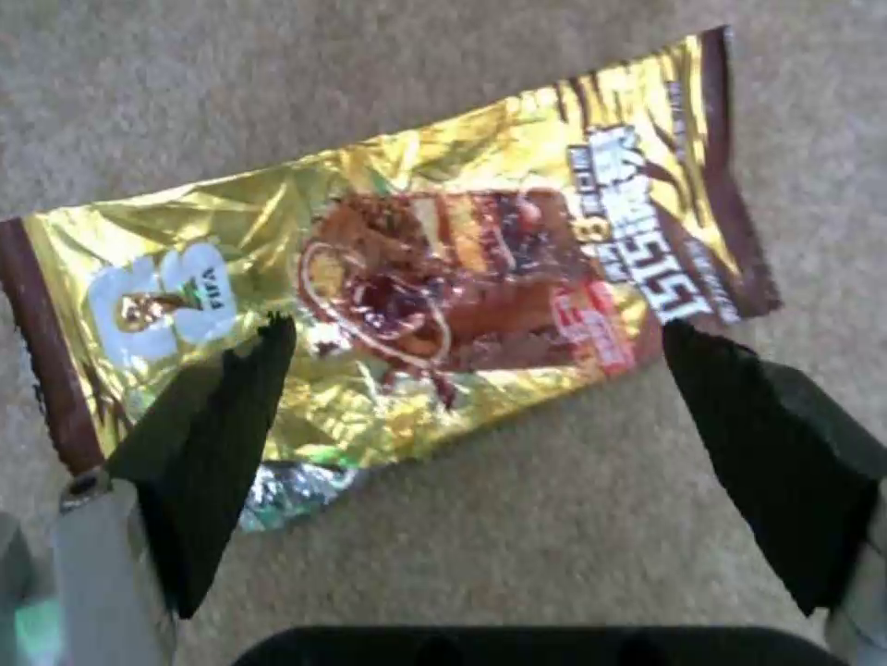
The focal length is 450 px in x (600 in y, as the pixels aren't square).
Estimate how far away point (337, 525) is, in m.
0.12
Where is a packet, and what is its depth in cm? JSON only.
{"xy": [488, 262], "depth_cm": 14.1}
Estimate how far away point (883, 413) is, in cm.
15.0
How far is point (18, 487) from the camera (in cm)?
11.7
